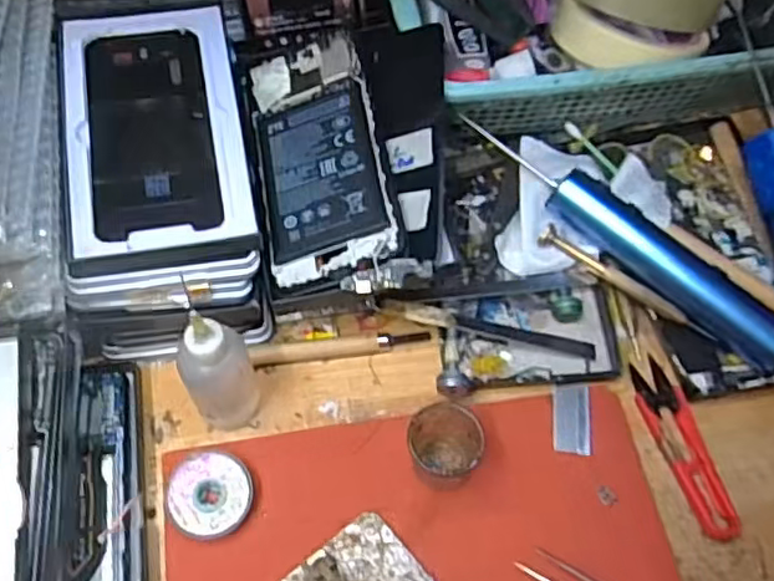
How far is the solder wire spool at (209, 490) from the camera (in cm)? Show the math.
Edge pixels: (209, 450), (209, 540)
True size parallel to the image plane ≈ 4.8 cm
Size in pixels = 540 - 450 = 90 px
Focal length ≈ 740 px
Distance from the camera = focal length * true size / size in pixels = 740 * 4.8 / 90 = 39.5 cm
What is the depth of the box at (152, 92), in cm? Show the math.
Edge pixels: (156, 10), (156, 252)
True size parallel to the image plane ≈ 13.6 cm
Size in pixels = 252 - 10 = 242 px
Distance from the camera = focal length * true size / size in pixels = 740 * 13.6 / 242 = 41.6 cm
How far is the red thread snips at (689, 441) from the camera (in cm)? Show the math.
Edge pixels: (634, 365), (724, 542)
True size parallel to the image plane ≈ 10.8 cm
Size in pixels = sqrt((724 - 634)^2 + (542 - 365)^2) = 199 px
Distance from the camera = focal length * true size / size in pixels = 740 * 10.8 / 199 = 40.2 cm
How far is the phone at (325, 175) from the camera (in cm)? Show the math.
Edge pixels: (288, 51), (340, 274)
True size parallel to the image plane ≈ 13.0 cm
Size in pixels = sqrt((340 - 288)^2 + (274 - 51)^2) = 229 px
Distance from the camera = focal length * true size / size in pixels = 740 * 13.0 / 229 = 42.0 cm
